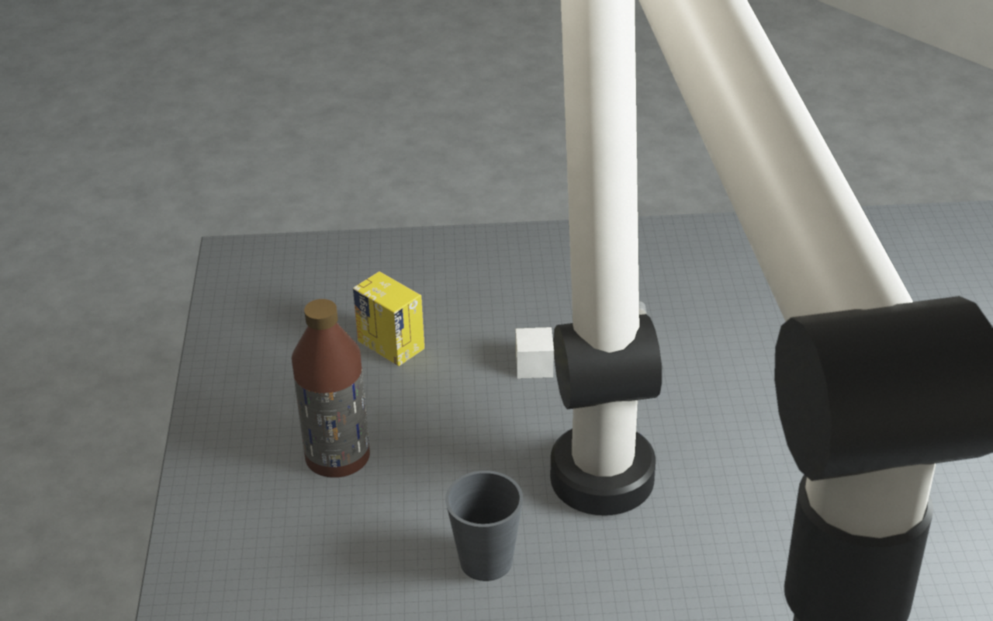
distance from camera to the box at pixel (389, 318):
1.6 m
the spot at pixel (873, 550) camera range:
0.7 m
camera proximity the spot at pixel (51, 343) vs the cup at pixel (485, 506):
the cup at pixel (485, 506)
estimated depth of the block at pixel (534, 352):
1.6 m
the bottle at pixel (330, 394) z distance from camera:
1.4 m
